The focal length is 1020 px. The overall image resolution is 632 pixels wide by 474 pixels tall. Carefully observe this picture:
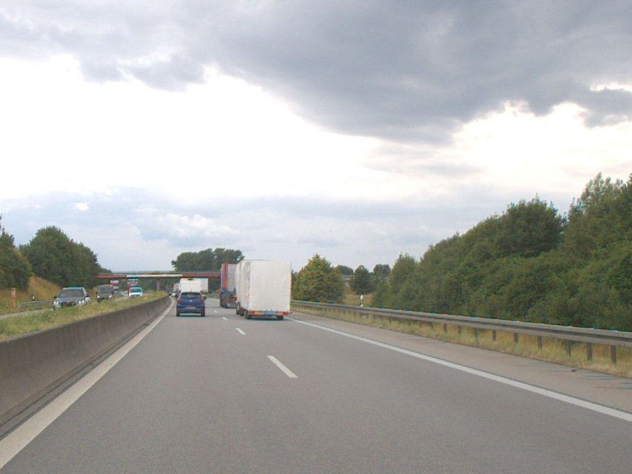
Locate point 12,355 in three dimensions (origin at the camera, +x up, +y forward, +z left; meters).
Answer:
(-1.47, 12.90, 3.94)

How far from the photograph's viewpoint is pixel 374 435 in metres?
10.9

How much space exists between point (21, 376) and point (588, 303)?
55559 millimetres

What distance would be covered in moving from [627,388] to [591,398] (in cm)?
217

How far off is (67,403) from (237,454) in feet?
15.4

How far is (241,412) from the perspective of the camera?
12558mm

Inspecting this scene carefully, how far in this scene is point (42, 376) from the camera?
14407mm

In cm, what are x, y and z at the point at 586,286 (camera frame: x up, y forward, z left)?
(-323, 7109, -1829)

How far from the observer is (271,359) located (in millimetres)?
22437

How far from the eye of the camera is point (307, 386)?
16077 millimetres

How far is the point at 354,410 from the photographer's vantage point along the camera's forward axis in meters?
13.0

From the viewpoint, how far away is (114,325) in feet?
94.4

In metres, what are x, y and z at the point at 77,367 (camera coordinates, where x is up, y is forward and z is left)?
(-2.23, 17.89, 4.29)

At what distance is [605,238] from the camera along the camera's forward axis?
76.7 m

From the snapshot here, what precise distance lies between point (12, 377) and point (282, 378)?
5.89 meters

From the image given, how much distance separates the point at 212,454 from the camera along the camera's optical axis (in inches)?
366
